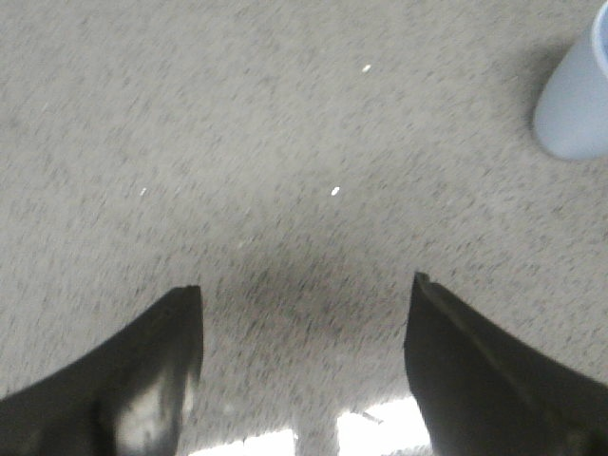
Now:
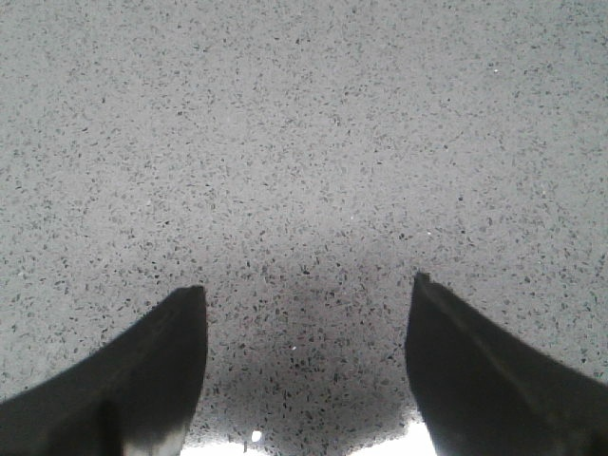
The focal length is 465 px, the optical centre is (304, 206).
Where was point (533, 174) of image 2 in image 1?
hidden
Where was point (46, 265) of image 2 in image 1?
out of view
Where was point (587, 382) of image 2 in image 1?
on the gripper
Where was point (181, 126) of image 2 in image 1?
hidden
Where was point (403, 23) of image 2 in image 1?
[344, 209]
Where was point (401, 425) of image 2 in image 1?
out of view
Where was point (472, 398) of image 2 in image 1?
on the gripper
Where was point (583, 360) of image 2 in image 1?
out of view
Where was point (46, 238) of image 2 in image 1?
out of view
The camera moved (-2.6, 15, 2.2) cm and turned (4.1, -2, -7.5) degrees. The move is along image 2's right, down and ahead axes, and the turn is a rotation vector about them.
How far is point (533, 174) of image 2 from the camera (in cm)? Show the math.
In image 1: hidden, so can't triangulate
Estimated depth ~ 26.9 cm
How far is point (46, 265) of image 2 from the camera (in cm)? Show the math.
In image 1: out of view, so can't triangulate
Estimated depth ~ 25.5 cm
